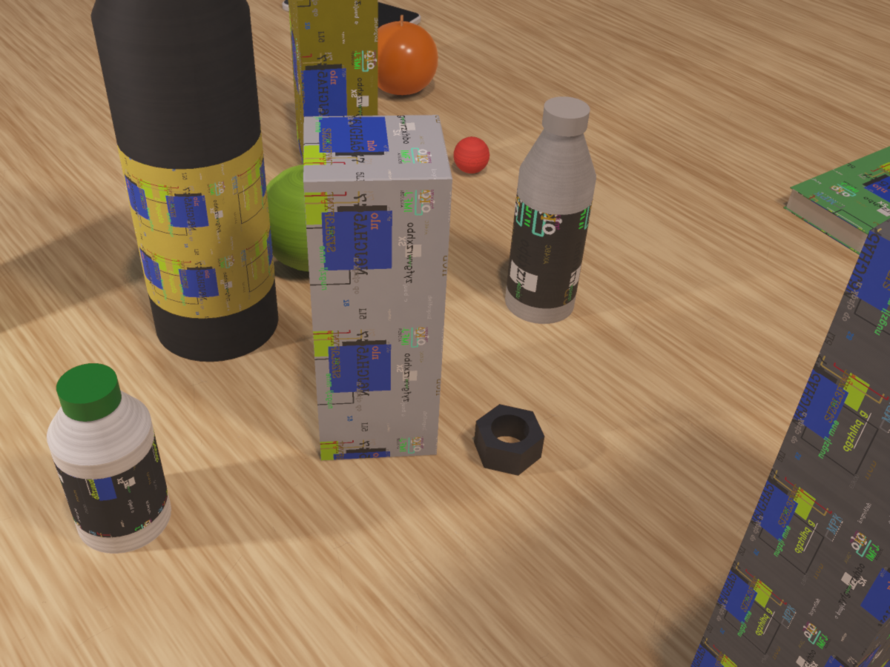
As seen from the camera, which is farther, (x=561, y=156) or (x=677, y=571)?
(x=561, y=156)

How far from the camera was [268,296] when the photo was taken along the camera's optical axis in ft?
2.17

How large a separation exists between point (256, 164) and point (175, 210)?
5.7 centimetres

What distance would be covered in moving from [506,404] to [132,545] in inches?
9.96

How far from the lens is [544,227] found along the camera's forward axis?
0.65 meters

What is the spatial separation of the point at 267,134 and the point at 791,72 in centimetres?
58.1

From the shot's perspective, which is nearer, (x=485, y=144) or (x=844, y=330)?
(x=844, y=330)

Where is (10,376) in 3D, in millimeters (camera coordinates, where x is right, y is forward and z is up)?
(-294, 642, -29)

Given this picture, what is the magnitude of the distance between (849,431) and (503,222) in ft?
1.68

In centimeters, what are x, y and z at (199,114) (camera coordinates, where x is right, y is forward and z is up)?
(-13.9, 54.0, 12.5)

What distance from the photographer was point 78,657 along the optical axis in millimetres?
491

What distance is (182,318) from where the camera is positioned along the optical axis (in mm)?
637

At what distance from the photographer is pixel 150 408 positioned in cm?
62.6

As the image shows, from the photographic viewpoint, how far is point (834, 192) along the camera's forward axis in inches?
32.49

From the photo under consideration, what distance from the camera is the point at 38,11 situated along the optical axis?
1.08 metres

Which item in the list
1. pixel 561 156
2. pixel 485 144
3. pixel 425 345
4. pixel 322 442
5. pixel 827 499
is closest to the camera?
pixel 827 499

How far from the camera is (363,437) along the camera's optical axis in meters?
0.59

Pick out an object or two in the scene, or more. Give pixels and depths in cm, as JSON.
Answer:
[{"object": "nut", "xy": [505, 451], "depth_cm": 58.5}, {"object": "bottle", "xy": [552, 216], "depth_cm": 64.5}]
